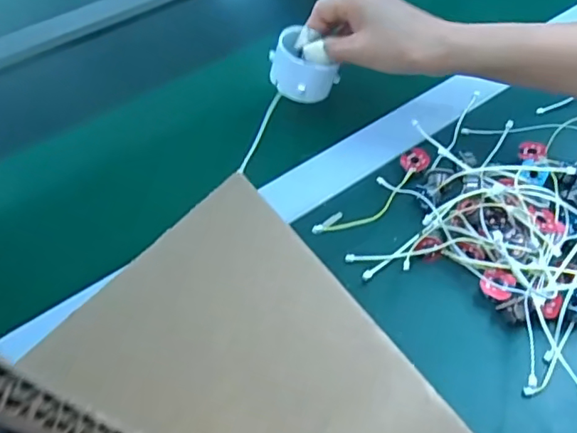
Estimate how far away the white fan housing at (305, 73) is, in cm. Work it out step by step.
Edges: (277, 41), (328, 96)
Physical size ≈ 5.9 cm
Apparent size = √((328 - 277)² + (96 - 41)²) = 75 px
Focal length ≈ 540 px
Depth = focal length × physical size / apparent size = 540 × 5.9 / 75 = 42.5 cm
